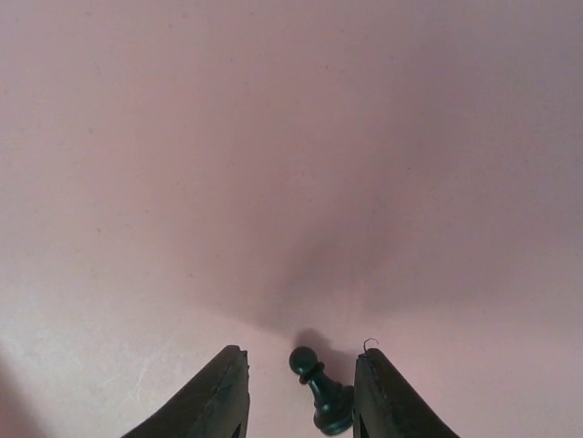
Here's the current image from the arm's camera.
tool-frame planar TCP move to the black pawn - right 0.8 cm; down 1.5 cm
